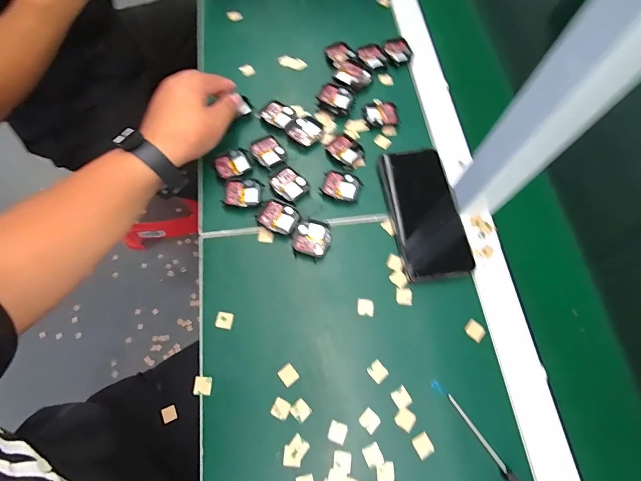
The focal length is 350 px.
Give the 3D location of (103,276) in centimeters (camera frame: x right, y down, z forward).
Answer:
(-67.9, 11.3, 110.3)

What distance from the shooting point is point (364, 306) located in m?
0.377

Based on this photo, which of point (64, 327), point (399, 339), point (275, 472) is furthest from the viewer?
point (64, 327)

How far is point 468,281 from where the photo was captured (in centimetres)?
38.6

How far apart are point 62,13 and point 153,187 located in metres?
0.296

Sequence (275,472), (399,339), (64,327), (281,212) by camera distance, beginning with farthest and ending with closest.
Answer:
1. (64,327)
2. (281,212)
3. (399,339)
4. (275,472)

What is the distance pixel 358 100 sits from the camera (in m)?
0.475

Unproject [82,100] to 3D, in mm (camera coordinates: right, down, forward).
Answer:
(-411, -241, 607)

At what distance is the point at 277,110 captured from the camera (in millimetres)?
465

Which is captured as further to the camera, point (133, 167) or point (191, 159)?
point (191, 159)

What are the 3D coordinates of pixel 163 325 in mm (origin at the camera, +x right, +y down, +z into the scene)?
(-474, 256, 1066)

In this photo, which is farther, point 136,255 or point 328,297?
point 136,255

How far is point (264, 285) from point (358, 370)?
0.133m

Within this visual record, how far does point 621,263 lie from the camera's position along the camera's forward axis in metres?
0.712

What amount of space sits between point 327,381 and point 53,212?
1.000 ft

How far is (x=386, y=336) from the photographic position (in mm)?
367

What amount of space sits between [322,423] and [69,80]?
2.100 ft

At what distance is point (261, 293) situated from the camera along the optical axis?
0.382 m

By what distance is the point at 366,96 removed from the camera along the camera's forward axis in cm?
48.1

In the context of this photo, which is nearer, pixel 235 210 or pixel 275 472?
pixel 275 472

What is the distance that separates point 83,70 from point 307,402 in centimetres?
61.5

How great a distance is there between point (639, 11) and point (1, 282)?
0.501m

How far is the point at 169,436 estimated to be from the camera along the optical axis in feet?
1.358
